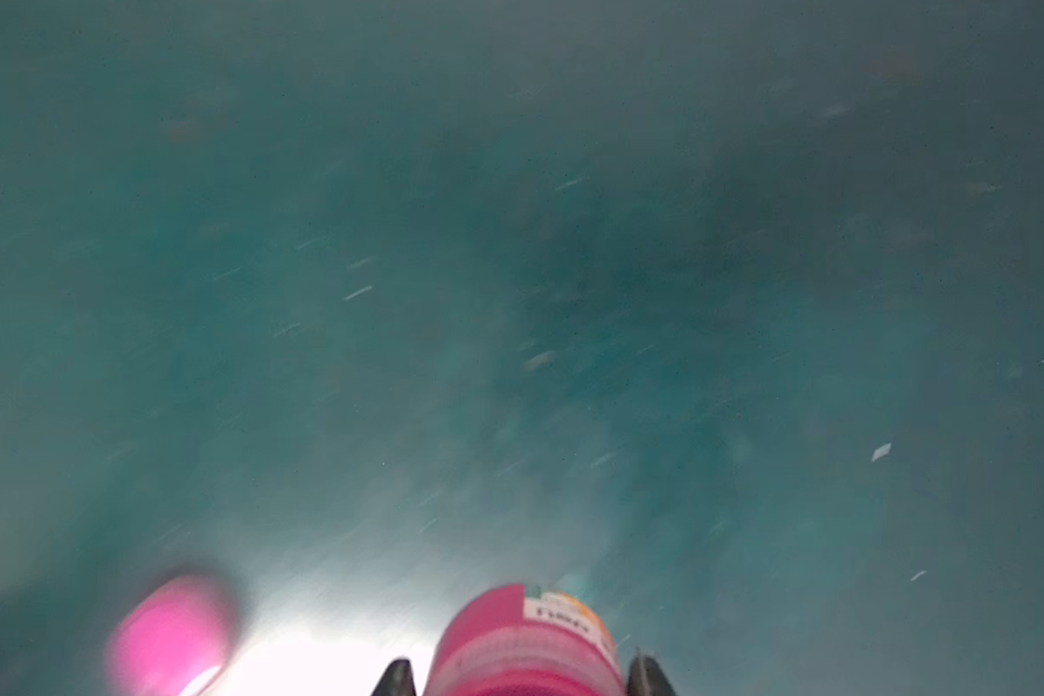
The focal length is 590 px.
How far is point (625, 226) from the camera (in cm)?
18.7
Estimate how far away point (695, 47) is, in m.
0.184
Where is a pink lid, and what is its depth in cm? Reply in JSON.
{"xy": [171, 645], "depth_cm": 18.6}
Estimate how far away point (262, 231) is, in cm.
19.1
